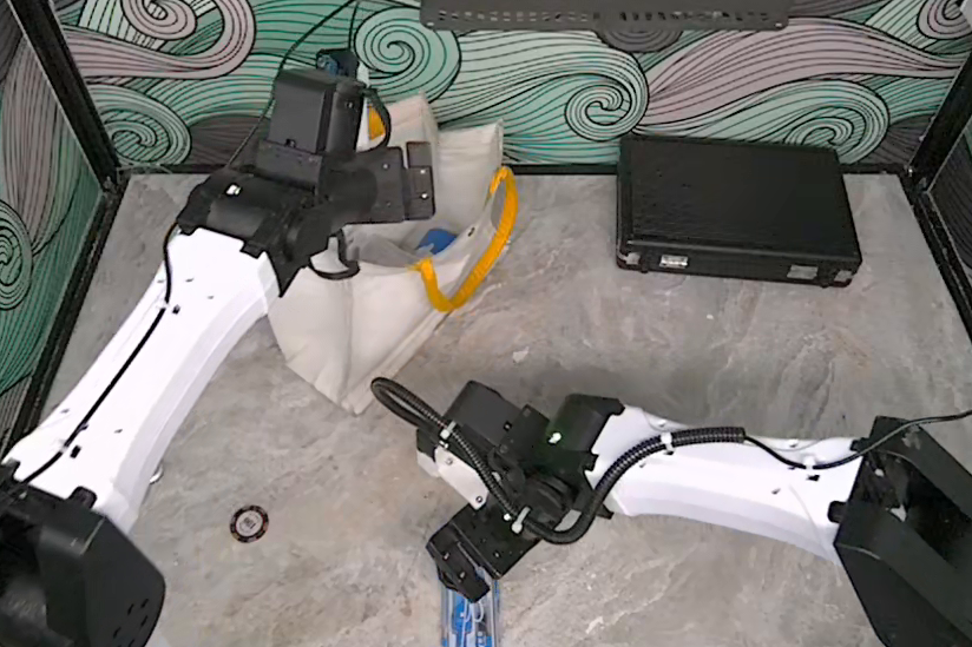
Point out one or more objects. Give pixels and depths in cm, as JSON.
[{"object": "black poker chip", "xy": [250, 523], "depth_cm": 90.0}]
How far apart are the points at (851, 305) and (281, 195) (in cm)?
80.6
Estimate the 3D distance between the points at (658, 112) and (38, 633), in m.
0.99
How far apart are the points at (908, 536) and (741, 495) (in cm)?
9.4
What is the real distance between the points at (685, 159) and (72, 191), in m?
0.85
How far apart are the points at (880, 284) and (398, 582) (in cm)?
71.2
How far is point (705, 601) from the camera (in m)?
0.85
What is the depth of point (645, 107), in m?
1.21
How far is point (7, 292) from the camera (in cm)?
102.8
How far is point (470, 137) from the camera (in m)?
0.99
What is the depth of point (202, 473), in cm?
94.2
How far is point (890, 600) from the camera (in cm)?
46.7
